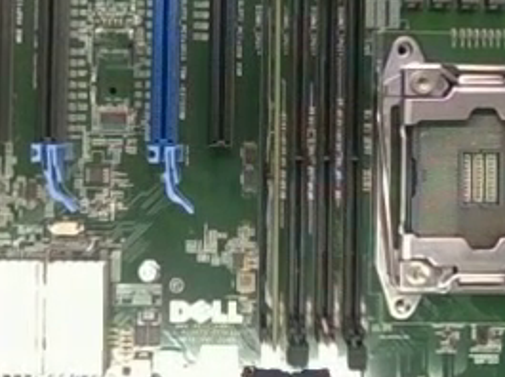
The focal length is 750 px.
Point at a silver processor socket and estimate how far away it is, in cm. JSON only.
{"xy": [484, 164], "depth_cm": 28.1}
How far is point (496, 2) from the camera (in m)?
0.281
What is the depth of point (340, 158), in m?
0.281
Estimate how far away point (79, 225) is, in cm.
27.9
